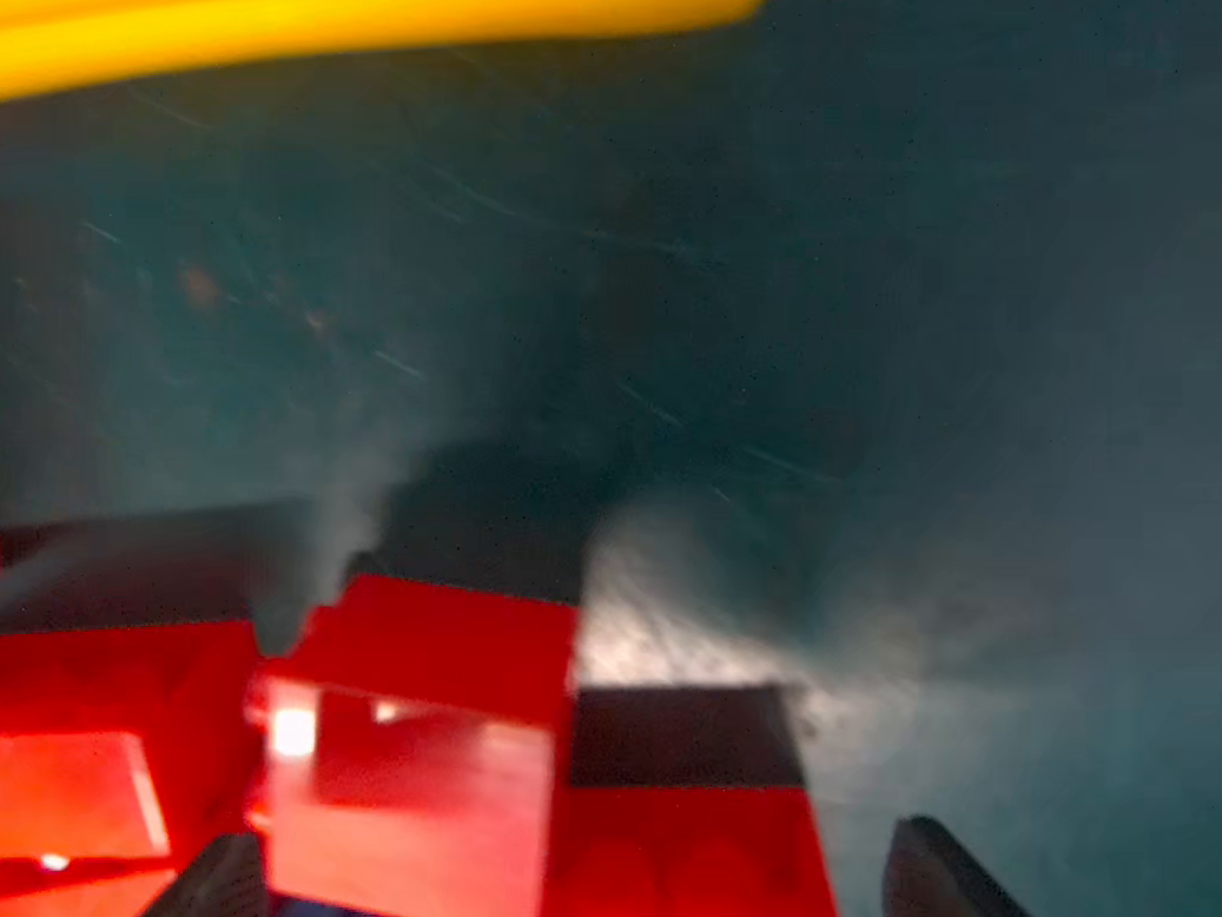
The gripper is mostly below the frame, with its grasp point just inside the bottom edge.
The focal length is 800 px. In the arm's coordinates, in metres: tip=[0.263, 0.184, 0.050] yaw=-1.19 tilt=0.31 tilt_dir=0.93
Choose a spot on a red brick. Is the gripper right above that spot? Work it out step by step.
Red brick: at (427, 807)
Spot straight below the gripper: (541, 834)
Error right in the image ~ -0.015 m
Error up in the image ~ 0.003 m
Image right, in the arm's axes = (cos(yaw), sin(yaw)) = (cos(-1.19), sin(-1.19)) = (0.372, -0.928)
Image up, in the arm's axes = (-sin(yaw), cos(yaw)) = (0.928, 0.372)
Move = error right * image right + error up * image up = -0.015 * (0.372, -0.928) + 0.003 * (0.928, 0.372) = (-0.003, 0.015) m
Goal = tip + move = (0.263, 0.184) + (-0.003, 0.015) = (0.260, 0.199) m
Distance to move = sqrt((-0.003)**2 + 0.015**2) = 0.015 m
Lined up (within 0.02 m)? 0.015 < 0.02, so yes
